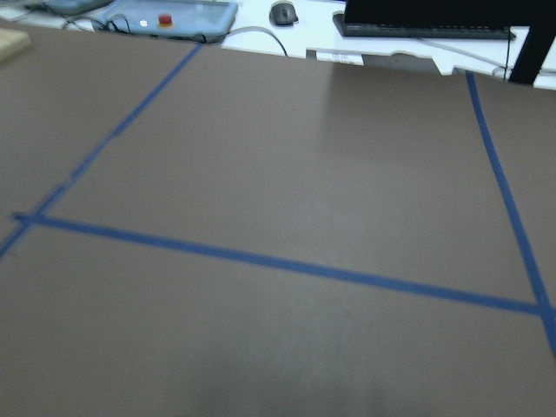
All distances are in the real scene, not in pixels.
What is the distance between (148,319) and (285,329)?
9.2 centimetres

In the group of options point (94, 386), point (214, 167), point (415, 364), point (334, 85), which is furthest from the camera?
point (334, 85)

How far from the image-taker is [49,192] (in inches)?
13.99

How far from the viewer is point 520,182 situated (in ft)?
1.322

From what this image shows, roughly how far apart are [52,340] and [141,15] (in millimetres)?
875

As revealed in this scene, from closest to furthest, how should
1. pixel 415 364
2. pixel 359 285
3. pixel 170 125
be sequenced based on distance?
pixel 415 364
pixel 359 285
pixel 170 125

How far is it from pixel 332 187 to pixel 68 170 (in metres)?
0.250

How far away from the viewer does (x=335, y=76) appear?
1.849 feet

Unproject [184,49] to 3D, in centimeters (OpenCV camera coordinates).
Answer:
(-14.1, -23.6, 60.2)

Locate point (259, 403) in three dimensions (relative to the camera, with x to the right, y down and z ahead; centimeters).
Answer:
(-1.1, 11.4, 23.4)

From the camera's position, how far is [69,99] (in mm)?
477

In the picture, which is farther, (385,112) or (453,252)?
(385,112)

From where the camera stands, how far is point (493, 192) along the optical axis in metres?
0.389

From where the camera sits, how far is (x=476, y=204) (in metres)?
0.374

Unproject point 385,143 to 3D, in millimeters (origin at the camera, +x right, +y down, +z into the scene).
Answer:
(117, -70, 442)

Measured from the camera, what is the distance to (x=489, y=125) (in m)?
0.483

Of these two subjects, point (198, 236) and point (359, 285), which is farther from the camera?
point (198, 236)

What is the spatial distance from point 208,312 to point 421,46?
89.8cm

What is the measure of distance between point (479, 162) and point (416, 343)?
242mm

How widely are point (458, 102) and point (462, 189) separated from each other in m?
0.187

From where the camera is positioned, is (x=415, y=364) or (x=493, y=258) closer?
(x=415, y=364)

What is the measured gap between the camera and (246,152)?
41.6 centimetres

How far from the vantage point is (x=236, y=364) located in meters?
0.250
